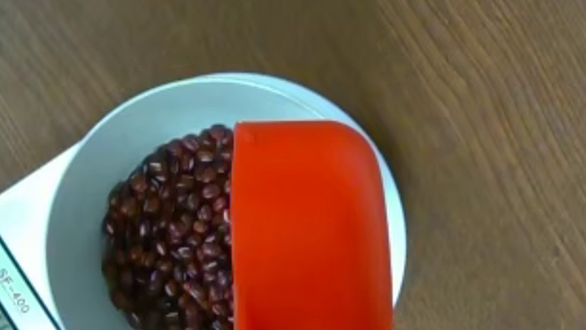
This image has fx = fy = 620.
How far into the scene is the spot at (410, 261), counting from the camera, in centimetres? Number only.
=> 30.6
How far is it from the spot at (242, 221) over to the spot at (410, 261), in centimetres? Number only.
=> 22.2
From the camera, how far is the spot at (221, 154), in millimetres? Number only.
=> 255
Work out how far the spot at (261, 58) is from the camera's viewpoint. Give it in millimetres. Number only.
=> 306
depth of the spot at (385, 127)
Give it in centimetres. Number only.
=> 30.9
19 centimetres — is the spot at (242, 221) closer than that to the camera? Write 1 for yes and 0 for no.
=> 1
